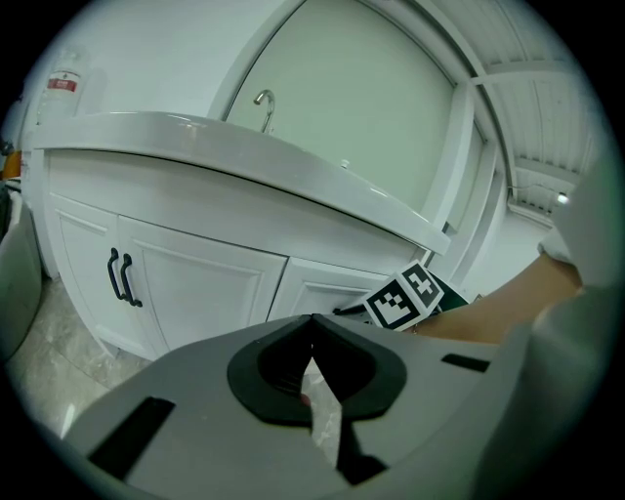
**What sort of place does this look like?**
A kitchen-like room with white cabinets

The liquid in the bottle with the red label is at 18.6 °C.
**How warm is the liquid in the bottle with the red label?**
The liquid in that bottle is at 18.6 °C.

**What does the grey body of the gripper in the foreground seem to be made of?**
Grey plastic

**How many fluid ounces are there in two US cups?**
Two US cups hold 16 US fluid ounces.

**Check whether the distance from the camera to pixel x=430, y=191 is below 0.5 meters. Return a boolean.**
False

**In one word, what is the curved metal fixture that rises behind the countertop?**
Faucet

